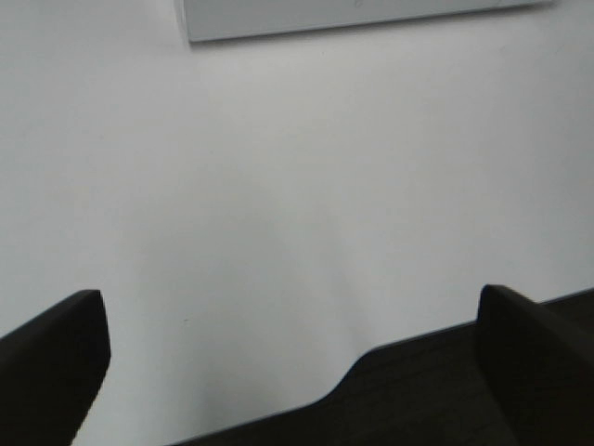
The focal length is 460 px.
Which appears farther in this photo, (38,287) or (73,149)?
(73,149)

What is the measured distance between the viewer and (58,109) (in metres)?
0.419

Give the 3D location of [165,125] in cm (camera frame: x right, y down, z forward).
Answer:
(-11.8, -7.0, 41.9)

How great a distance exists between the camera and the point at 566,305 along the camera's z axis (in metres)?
0.373

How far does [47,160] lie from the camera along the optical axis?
39.4 cm

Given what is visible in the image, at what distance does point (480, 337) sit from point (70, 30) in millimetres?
488

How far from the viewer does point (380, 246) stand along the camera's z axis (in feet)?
1.236

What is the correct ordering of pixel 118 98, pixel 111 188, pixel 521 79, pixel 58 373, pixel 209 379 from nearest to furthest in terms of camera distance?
1. pixel 58 373
2. pixel 209 379
3. pixel 111 188
4. pixel 118 98
5. pixel 521 79

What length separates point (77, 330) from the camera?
104 millimetres

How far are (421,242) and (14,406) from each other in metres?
0.337

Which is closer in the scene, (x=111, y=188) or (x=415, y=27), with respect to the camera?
(x=111, y=188)

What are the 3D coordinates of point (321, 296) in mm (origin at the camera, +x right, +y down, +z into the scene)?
(20, 73, 354)

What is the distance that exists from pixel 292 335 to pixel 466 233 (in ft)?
0.558

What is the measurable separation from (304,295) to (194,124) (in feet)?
0.618

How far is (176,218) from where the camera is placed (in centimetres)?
37.6

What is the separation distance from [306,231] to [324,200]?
0.034m

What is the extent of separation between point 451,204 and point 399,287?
0.093 meters

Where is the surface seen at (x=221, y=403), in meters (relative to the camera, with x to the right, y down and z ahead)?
(-0.050, 0.136, 0.313)

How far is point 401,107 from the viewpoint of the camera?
0.445 metres

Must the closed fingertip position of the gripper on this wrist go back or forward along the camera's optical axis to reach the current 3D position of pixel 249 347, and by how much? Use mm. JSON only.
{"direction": "forward", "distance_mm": 211}

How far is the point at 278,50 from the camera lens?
1.537ft

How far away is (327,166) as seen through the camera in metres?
0.409

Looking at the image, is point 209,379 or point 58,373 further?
point 209,379

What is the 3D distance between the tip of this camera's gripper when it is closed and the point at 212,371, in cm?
22.7

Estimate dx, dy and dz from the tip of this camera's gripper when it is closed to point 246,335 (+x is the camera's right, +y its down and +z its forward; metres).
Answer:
(-0.036, 0.066, 0.215)

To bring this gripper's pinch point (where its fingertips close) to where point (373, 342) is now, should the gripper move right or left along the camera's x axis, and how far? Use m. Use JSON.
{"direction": "right", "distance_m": 0.058}

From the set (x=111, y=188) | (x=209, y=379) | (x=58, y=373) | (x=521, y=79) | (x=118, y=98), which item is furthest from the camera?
(x=521, y=79)
